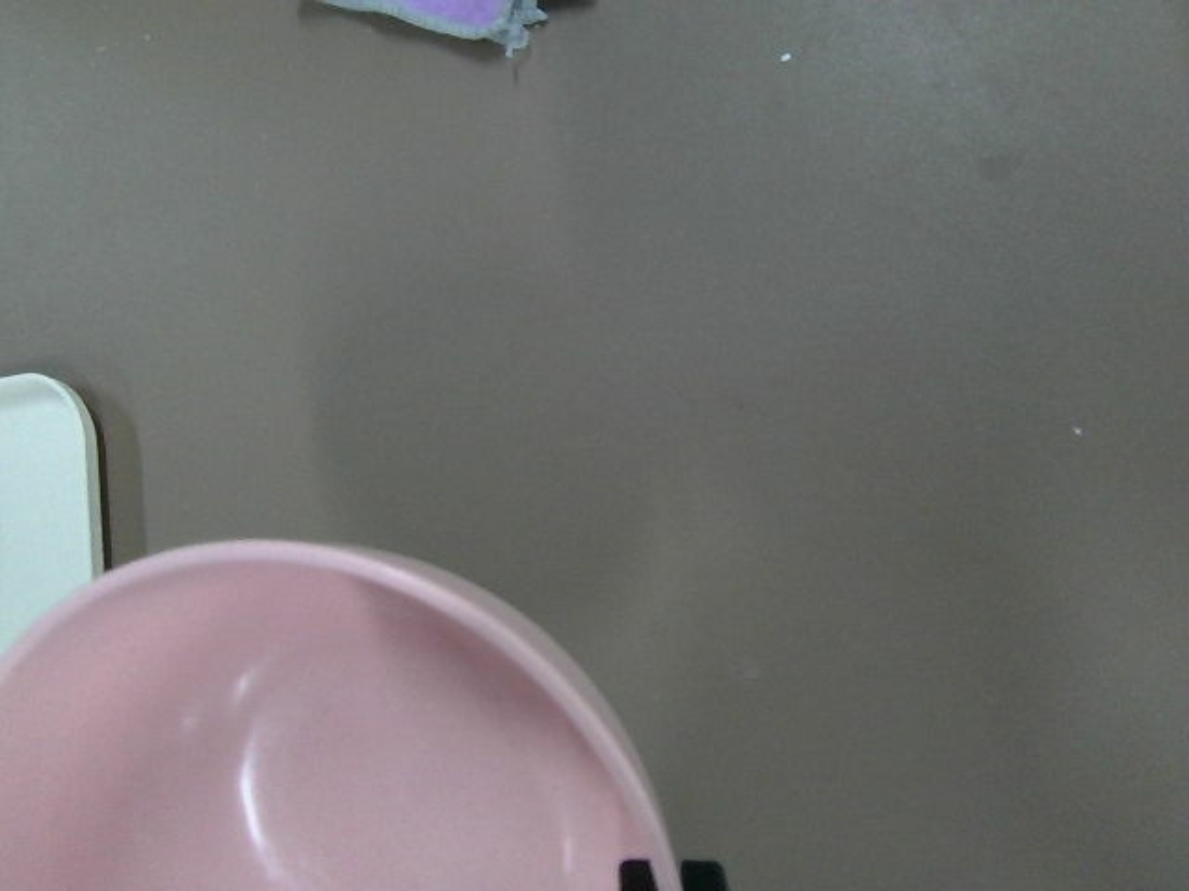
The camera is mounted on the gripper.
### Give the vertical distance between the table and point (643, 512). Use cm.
~0.0 cm

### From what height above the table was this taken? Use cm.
~30.3 cm

